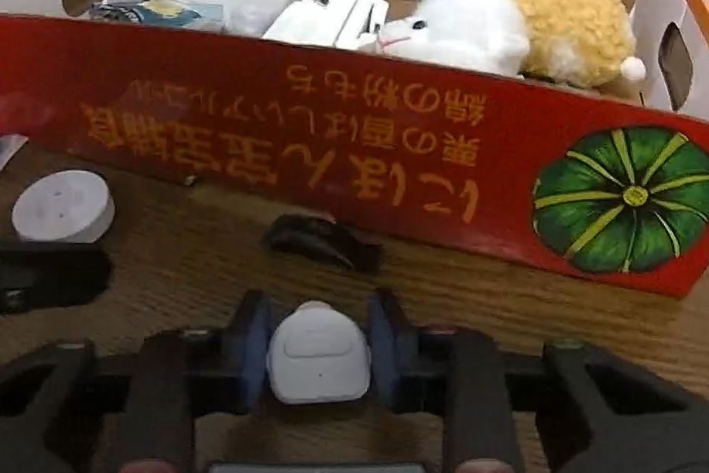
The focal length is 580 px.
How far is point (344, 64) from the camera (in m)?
0.16
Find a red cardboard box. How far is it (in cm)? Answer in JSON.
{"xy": [287, 123], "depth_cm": 18.1}
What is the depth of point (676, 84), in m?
0.23
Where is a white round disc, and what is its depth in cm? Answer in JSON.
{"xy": [63, 208], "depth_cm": 20.0}
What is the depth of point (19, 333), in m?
0.17
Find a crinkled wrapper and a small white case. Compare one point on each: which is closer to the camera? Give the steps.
Crinkled wrapper: pixel (5, 152), depth: about 23.4 cm
Small white case: pixel (318, 355), depth: about 12.2 cm
Depths: 12.2 < 23.4
Answer: small white case
